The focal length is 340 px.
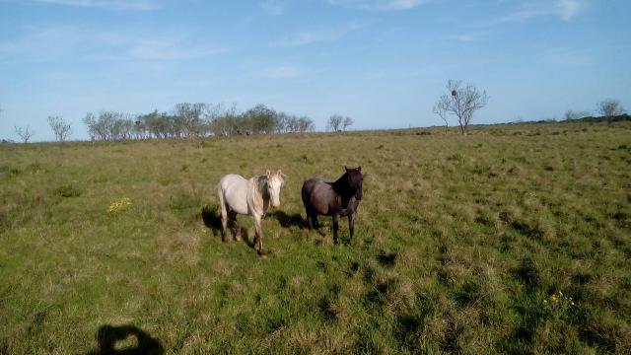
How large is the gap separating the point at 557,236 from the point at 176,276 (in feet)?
27.7

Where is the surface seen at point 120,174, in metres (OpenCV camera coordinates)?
(-10.78, -0.19, 18.75)

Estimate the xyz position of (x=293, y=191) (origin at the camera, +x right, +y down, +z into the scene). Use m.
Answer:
(-0.87, 0.56, 13.32)

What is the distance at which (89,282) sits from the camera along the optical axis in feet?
20.4

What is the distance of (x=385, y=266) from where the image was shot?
21.7 feet

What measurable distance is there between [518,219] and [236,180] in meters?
7.61

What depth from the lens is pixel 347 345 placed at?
14.5ft

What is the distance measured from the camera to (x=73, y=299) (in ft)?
18.4

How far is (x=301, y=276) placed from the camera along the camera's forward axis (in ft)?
20.7

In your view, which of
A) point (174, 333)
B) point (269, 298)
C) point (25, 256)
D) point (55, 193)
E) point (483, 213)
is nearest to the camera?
point (174, 333)

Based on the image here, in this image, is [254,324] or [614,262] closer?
[254,324]

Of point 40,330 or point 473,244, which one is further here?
point 473,244

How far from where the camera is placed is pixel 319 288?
5.92 metres

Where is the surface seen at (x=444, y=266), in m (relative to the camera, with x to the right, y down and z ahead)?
(2.44, 1.69, 6.43)

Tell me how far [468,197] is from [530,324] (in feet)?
24.9

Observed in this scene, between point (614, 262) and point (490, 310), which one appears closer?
point (490, 310)

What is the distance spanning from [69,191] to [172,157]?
47.0 ft

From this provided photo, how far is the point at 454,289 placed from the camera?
224 inches

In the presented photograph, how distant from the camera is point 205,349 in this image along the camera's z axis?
436cm

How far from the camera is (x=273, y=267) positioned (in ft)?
22.7

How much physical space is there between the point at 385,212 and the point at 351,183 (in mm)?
3068

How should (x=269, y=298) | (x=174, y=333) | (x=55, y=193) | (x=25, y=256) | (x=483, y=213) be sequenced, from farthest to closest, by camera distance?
(x=55, y=193) → (x=483, y=213) → (x=25, y=256) → (x=269, y=298) → (x=174, y=333)

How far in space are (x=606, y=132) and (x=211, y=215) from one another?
44.4m
